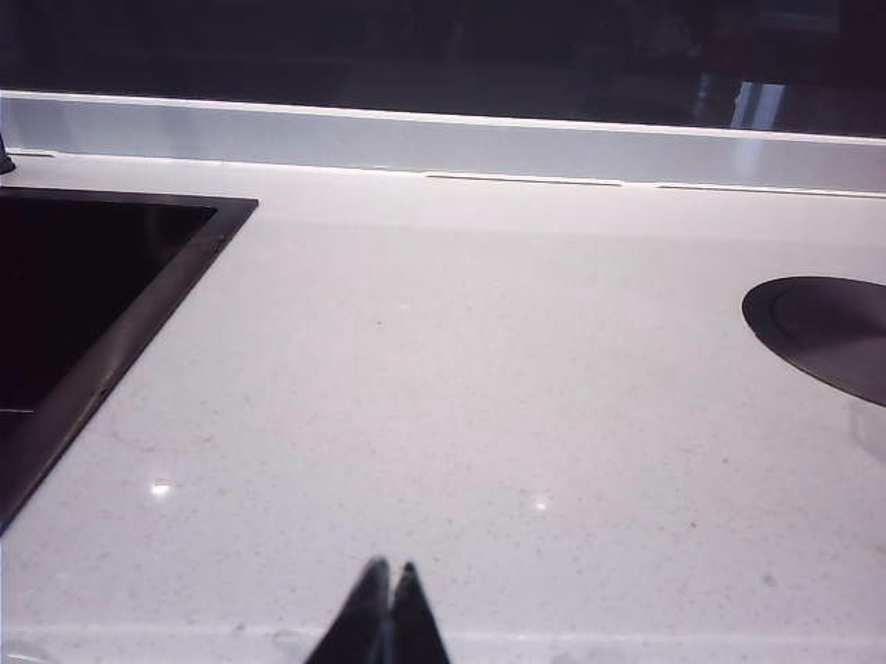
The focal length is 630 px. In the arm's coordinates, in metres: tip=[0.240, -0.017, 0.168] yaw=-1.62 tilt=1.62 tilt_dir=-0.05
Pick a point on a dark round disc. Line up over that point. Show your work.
Dark round disc: at (823, 324)
Going straight down, the gripper lands: below the picture
Gap right in the picture ≈ 0.233 m
Gap up in the picture ≈ 0.281 m
Picture right, in the arm's axes = (cos(yaw), sin(yaw)) = (cos(-1.62), sin(-1.62)) = (-0.049, -0.999)
Picture up, in the arm's axes = (-sin(yaw), cos(yaw)) = (0.999, -0.049)
Move = gap right · picture right + gap up · picture up = 0.233 · (-0.049, -0.999) + 0.281 · (0.999, -0.049) = (0.269, -0.247) m
Goal = tip + move = (0.240, -0.017) + (0.269, -0.247) = (0.509, -0.264) m
Distance to move = √(0.269² + (-0.247)²) = 0.365 m
Lined up before moving (within 0.02 m)? 0.365 ≥ 0.02, so no
